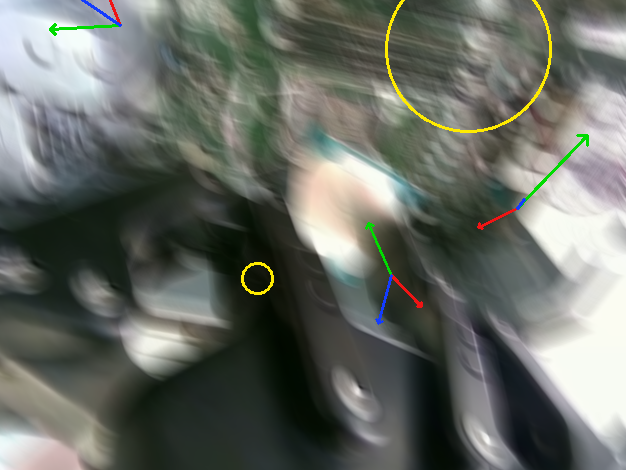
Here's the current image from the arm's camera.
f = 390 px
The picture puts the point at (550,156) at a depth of 11.6 inches.
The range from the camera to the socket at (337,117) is 12.4 inches.
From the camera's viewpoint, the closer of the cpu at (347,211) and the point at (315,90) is the cpu at (347,211).
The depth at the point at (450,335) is 3.6 inches.
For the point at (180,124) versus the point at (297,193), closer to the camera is the point at (297,193).
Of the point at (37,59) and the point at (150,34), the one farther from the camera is the point at (150,34).
